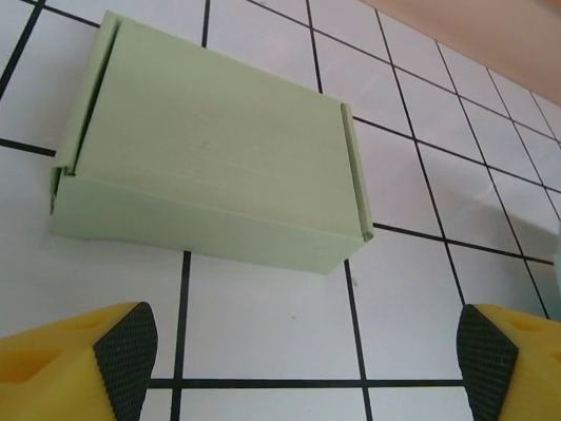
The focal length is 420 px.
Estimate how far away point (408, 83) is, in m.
0.43
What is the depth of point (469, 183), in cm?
38.8
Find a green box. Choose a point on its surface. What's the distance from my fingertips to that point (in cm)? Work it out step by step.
Where the fingertips would meet: pixel (306, 323), depth ≈ 9.4 cm
Green box: pixel (213, 174), depth ≈ 19.2 cm
Ahead = object depth - fingertip depth = 19.2 - 9.4 = 9.8 cm
Right of the fingertips ≈ -4.1 cm
Down from the fingertips ≈ -3.3 cm
Distance = √(ahead² + right² + down²) = √(9.8² + (-4.1)² + (-3.3)²) = 11.1 cm
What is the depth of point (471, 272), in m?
0.32
